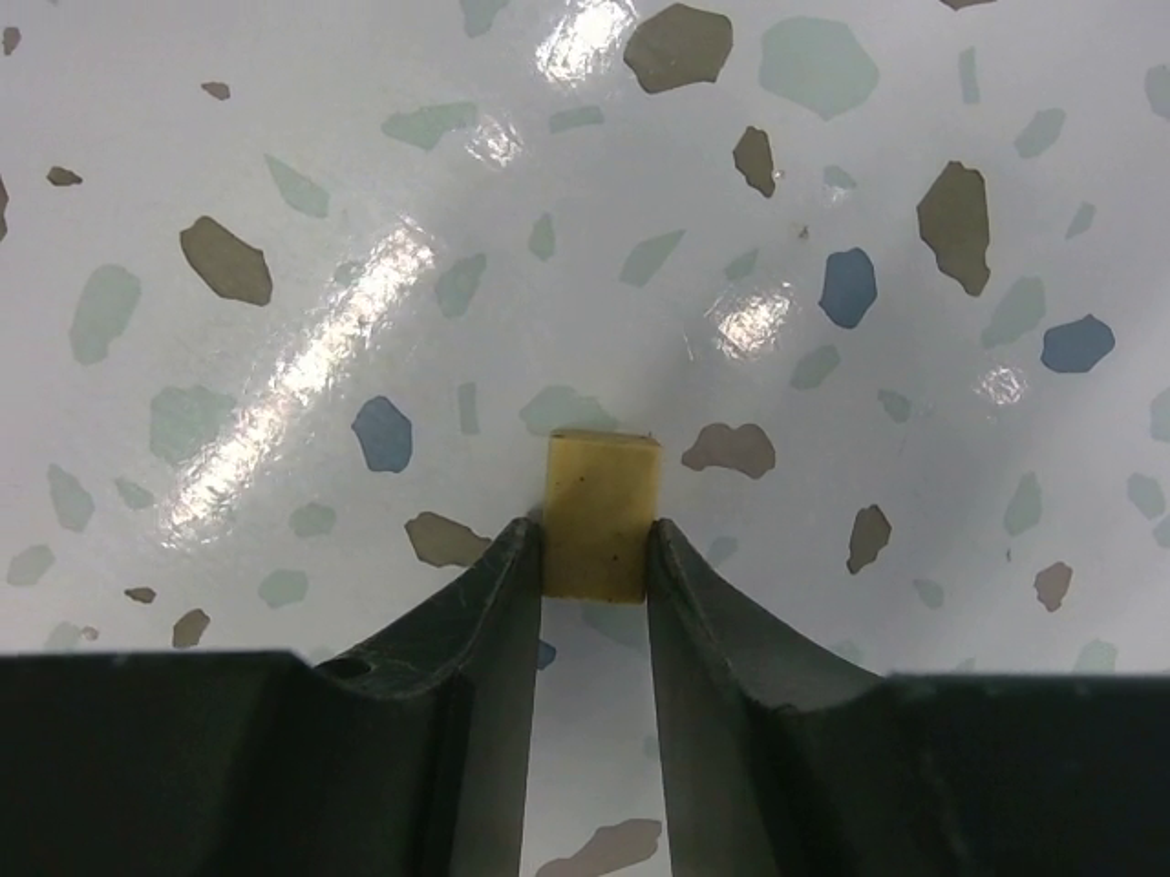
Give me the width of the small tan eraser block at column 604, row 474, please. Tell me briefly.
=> Probably around 0.021 m.
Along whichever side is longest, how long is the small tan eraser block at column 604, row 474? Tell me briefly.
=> I'd say 0.032 m.
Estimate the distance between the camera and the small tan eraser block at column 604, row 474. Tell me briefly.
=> Roughly 0.138 m from the viewpoint.
